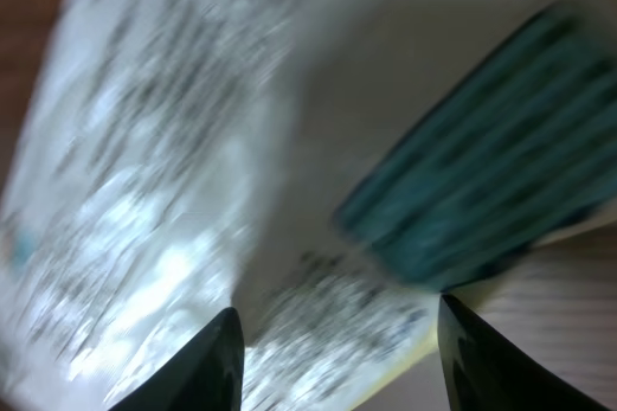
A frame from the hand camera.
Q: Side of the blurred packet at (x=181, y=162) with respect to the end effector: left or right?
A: left
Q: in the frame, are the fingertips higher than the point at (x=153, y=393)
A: yes
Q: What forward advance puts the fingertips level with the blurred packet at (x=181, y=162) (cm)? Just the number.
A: 5.5
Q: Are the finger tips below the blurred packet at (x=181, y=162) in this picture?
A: yes
